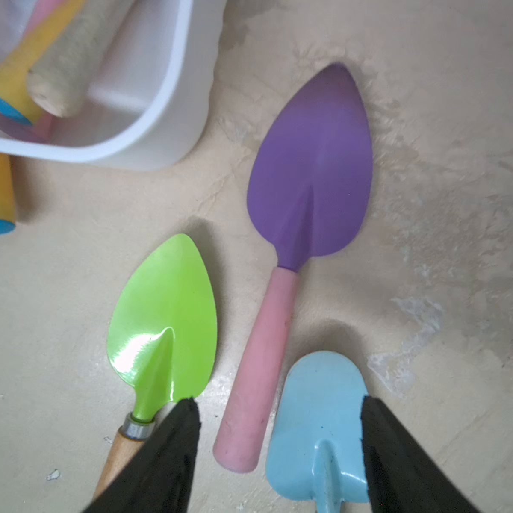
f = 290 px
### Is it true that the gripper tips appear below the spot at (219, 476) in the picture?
no

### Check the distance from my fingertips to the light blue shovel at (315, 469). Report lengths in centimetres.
11.9

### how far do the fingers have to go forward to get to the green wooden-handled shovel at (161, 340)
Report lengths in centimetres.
8.5

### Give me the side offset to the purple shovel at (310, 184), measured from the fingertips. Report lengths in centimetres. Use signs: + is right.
+1.9

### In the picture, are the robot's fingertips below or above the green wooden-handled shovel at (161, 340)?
below

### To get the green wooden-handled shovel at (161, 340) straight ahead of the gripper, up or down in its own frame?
down

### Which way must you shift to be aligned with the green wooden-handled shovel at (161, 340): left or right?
left

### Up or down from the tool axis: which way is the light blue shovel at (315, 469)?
down

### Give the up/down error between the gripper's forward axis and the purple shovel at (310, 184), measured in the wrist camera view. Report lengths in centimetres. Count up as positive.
+4.3

